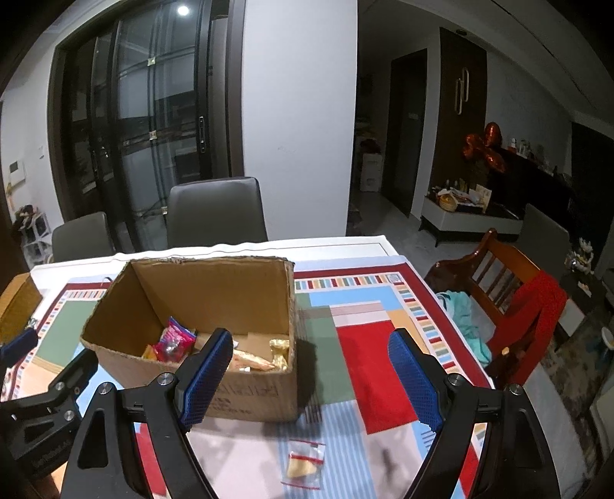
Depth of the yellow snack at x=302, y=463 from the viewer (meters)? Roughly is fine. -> approx. 0.20 m
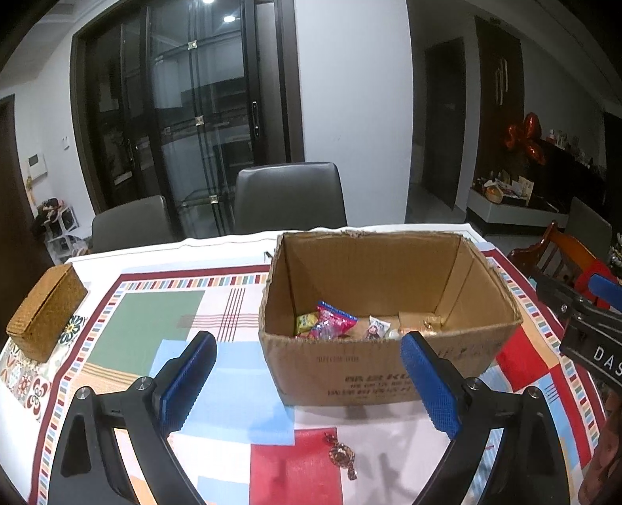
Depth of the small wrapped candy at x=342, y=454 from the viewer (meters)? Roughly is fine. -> approx. 0.18 m
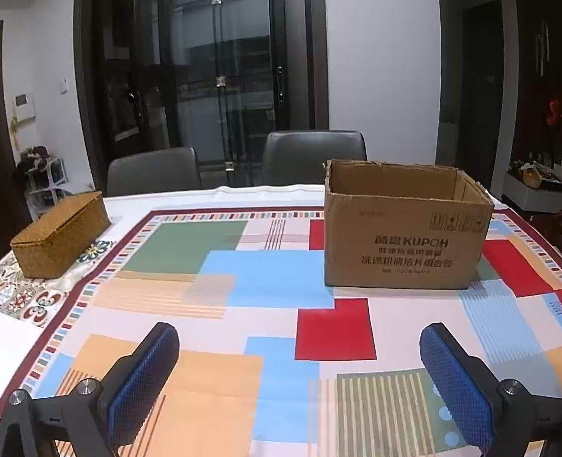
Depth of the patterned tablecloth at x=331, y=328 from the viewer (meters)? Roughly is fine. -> approx. 0.36 m
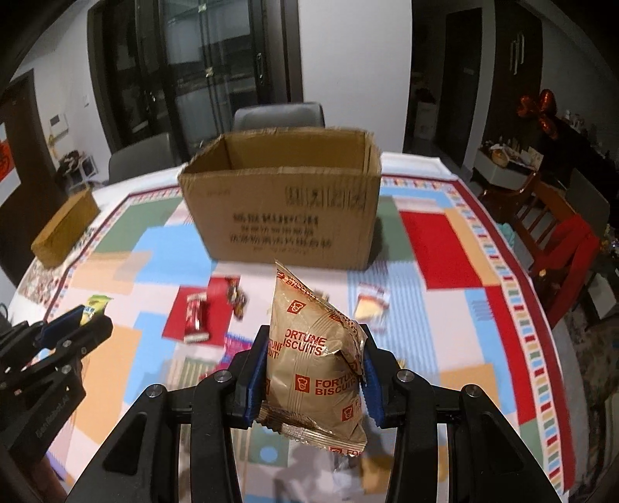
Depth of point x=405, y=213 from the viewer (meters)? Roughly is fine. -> approx. 0.42 m
